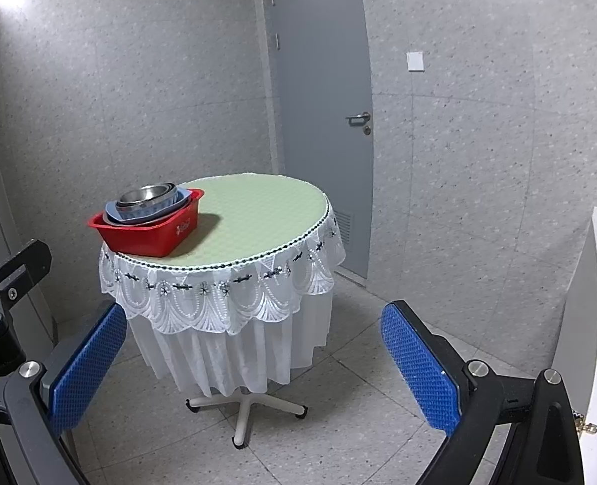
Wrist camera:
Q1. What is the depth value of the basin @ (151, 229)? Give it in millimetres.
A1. Depth: 548 millimetres.

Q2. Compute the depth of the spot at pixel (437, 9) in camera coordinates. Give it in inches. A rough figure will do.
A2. Maybe 40 inches.

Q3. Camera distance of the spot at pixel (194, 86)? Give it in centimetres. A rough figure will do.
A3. It's about 186 centimetres away.

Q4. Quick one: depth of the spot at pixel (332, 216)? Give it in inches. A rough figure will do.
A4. 31 inches.

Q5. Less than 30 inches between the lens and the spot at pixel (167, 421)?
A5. no

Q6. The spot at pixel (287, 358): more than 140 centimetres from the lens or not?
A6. no

